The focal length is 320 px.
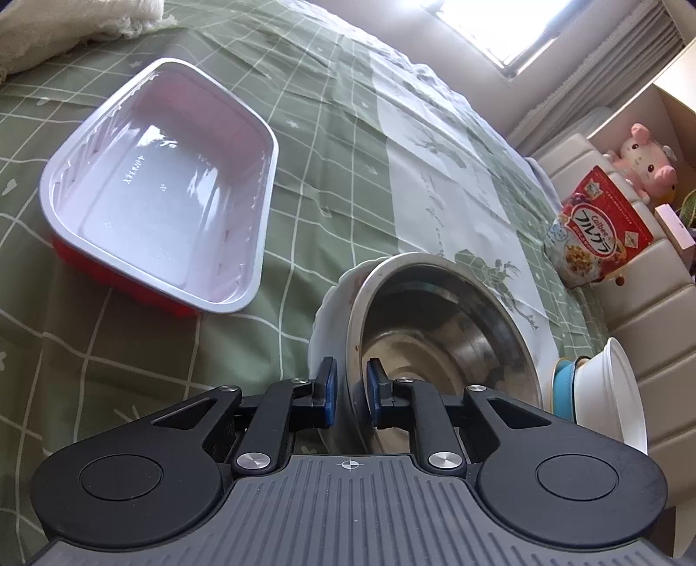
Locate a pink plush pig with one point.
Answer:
(648, 160)

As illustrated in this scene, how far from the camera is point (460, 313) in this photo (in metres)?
0.211

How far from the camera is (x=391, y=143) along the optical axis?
0.412 m

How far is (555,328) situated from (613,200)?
38.4 centimetres

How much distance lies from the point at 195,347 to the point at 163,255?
0.055 meters

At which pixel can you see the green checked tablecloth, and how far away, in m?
(304, 109), 0.329 m

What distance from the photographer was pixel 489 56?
155.6 cm

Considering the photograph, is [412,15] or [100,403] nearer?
[100,403]

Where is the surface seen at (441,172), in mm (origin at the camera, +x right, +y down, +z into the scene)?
(138, -172, 456)

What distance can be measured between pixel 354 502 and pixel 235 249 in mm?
156

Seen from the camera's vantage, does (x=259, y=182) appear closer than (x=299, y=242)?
Yes

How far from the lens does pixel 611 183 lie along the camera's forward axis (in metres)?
0.526

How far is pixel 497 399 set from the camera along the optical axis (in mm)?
84

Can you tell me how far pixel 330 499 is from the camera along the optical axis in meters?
0.050

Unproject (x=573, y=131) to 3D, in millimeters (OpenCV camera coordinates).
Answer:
(1428, -992, 1536)

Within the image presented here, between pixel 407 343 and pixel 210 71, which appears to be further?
pixel 210 71

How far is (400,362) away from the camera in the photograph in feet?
0.654

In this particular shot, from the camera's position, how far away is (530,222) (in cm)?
66.1

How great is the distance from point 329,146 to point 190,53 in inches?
7.25

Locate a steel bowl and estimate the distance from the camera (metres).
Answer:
[440,348], 0.215 metres
